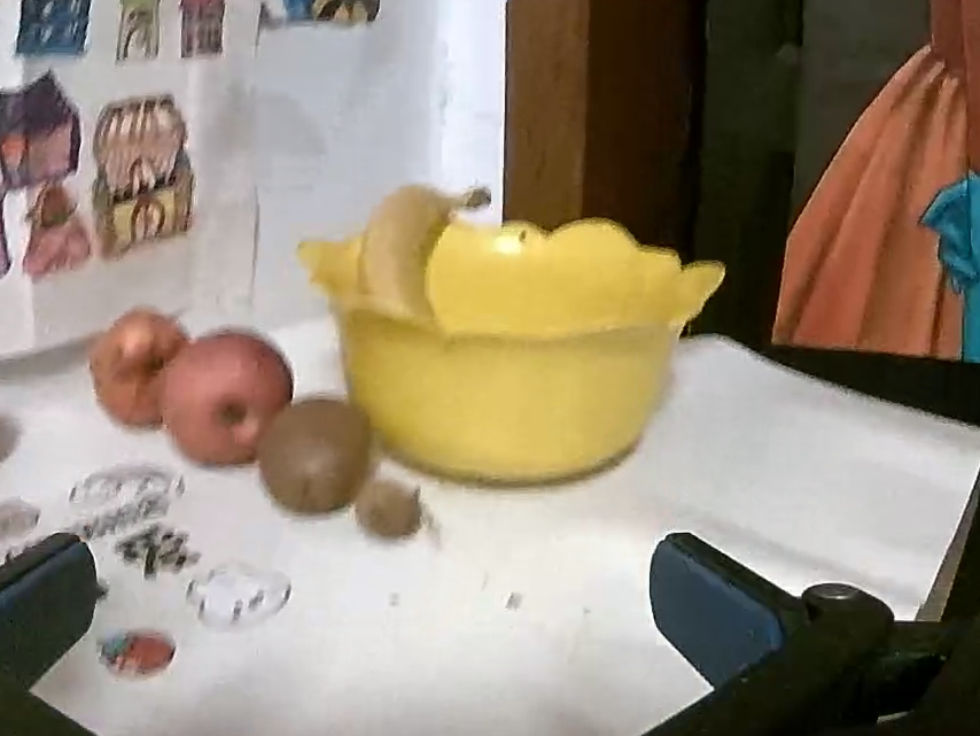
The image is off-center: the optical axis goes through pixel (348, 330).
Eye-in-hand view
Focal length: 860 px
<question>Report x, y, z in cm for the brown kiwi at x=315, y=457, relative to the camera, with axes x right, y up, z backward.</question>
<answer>(-2.5, -5.7, -39.3)</answer>
